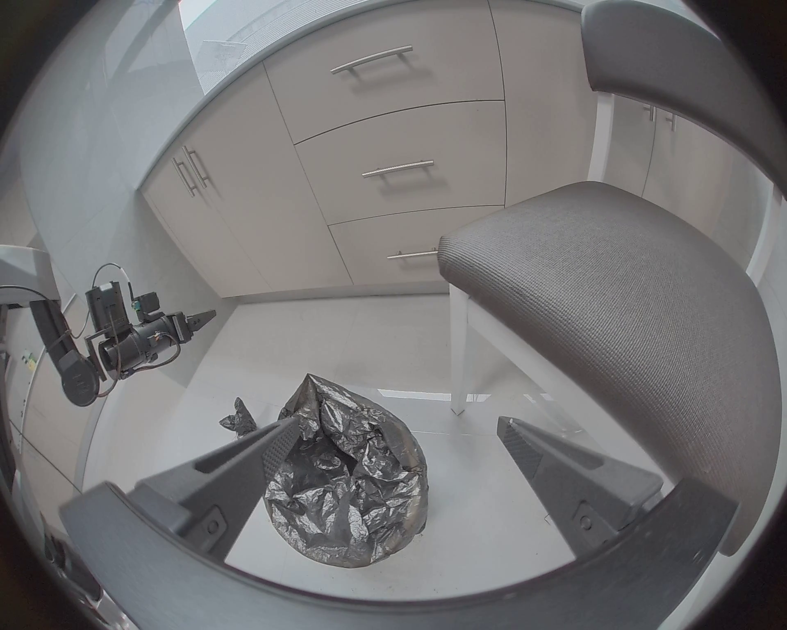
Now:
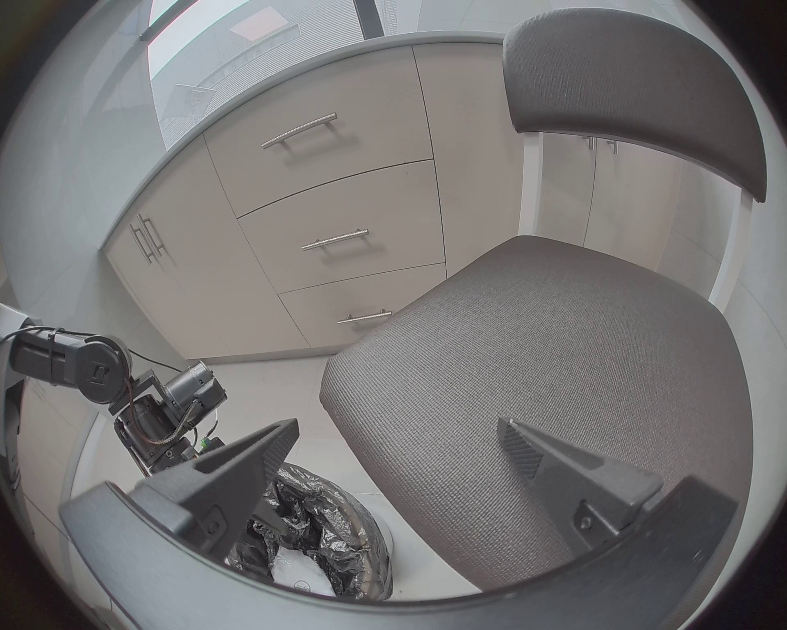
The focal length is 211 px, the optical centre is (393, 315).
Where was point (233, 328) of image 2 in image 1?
[275, 262]
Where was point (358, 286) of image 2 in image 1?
[413, 220]
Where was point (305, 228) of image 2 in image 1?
[366, 156]
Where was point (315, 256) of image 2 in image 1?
[373, 185]
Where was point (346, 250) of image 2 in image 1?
[406, 182]
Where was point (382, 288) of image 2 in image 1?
[437, 226]
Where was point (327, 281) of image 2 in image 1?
[382, 213]
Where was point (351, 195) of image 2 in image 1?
[419, 125]
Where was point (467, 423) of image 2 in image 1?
[587, 282]
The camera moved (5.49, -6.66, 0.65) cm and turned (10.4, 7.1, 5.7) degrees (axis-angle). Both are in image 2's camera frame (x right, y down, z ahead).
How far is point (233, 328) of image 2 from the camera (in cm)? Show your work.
Match in image 1: (275, 262)
Lens distortion: too large to triangulate
Estimated depth ≈ 63.2 cm
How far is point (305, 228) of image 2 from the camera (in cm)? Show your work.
Match in image 1: (366, 156)
Lens distortion: too large to triangulate
Estimated depth ≈ 42.4 cm
